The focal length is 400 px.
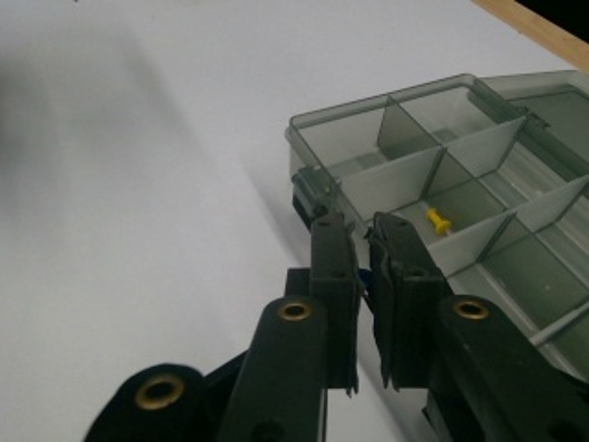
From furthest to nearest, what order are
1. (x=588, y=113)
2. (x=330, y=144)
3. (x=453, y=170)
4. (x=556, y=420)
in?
(x=588, y=113) > (x=330, y=144) > (x=453, y=170) > (x=556, y=420)

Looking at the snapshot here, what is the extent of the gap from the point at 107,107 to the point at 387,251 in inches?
9.87

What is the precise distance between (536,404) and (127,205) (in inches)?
8.43

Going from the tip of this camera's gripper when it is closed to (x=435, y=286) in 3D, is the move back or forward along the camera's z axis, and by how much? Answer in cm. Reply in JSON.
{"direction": "back", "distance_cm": 3.9}

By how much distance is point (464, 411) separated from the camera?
6.0 centimetres

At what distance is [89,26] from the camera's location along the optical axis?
33.5cm

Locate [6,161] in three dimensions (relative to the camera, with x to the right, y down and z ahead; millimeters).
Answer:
(-163, -34, 239)

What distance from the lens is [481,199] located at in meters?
0.185

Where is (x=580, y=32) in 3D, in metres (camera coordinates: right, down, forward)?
(0.897, -0.592, 1.179)

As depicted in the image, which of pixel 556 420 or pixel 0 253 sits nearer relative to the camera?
pixel 556 420

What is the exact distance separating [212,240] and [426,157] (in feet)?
0.381

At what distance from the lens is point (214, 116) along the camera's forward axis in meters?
0.272

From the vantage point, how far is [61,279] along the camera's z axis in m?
0.194

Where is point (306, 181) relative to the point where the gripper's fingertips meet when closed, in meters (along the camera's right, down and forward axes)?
(-0.011, -0.025, 0.080)

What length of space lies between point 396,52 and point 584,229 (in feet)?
0.690

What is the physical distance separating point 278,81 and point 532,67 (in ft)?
0.741

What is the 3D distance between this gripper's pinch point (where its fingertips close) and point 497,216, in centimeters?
9.2

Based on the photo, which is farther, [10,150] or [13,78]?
[13,78]

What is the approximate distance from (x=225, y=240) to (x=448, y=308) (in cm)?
15.5

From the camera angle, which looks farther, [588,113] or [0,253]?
[588,113]

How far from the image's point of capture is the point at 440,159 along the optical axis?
0.659 ft

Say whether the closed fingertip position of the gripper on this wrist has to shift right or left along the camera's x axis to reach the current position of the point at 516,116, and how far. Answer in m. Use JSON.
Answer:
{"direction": "right", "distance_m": 0.109}

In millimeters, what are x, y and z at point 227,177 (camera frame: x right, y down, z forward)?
(-39, -25, 238)

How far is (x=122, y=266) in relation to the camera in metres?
0.199

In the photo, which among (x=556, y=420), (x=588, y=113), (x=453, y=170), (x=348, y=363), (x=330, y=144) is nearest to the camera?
(x=556, y=420)

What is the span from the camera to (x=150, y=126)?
0.864 ft

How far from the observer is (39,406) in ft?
0.524
